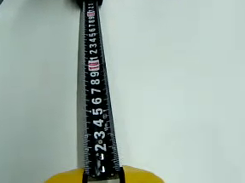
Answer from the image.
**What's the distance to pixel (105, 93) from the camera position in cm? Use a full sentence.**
The depth of pixel (105, 93) is 16.2 centimetres.

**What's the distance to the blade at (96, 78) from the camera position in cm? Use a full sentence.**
The depth of the blade at (96, 78) is 17.1 centimetres.

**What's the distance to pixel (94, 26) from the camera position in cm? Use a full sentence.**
The depth of pixel (94, 26) is 21.4 centimetres.

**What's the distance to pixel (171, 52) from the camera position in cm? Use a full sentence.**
The depth of pixel (171, 52) is 21.8 centimetres.

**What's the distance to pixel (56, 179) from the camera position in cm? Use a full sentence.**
The depth of pixel (56, 179) is 8.3 centimetres.

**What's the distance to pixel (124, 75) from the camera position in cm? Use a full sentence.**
The depth of pixel (124, 75) is 19.3 centimetres.

